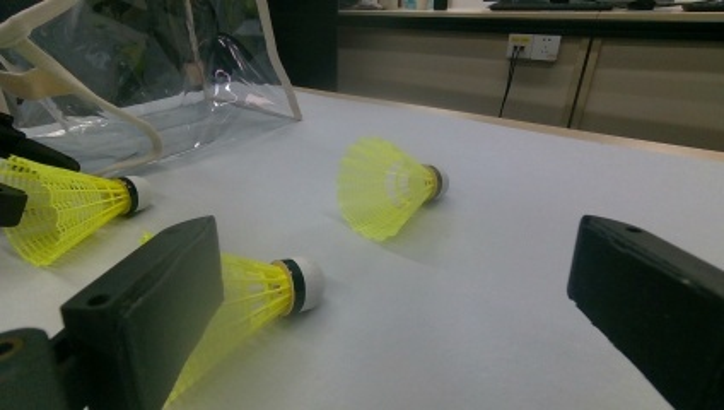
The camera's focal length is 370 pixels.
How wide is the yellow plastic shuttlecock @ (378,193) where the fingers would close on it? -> 59 mm
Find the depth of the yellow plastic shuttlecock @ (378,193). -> 259 mm
